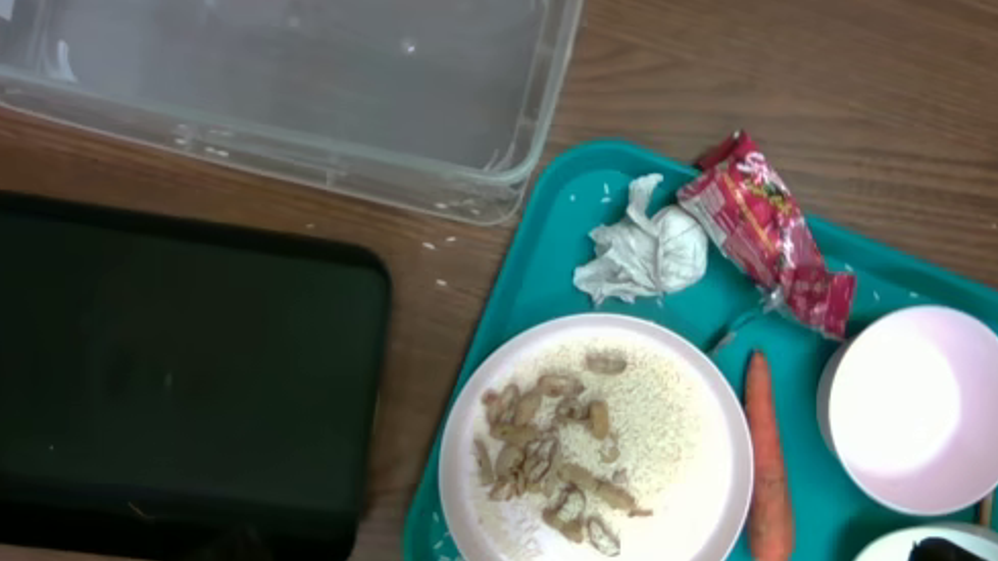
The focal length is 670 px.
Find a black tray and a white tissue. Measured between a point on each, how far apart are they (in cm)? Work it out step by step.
Black tray: at (164, 341), depth ≈ 39.0 cm
White tissue: at (650, 264), depth ≈ 38.6 cm
Difference in the image plane ≈ 29.1 cm
Depth difference = 39.0 - 38.6 = 0.4 cm
Straight-line distance = √(difference in the image plane² + depth difference²) = √(29.1² + 0.4²) = 29.1 cm
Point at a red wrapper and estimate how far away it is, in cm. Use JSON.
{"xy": [739, 202], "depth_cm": 38.9}
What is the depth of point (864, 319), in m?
0.425
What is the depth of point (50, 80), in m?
0.299
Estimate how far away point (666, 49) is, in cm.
42.1
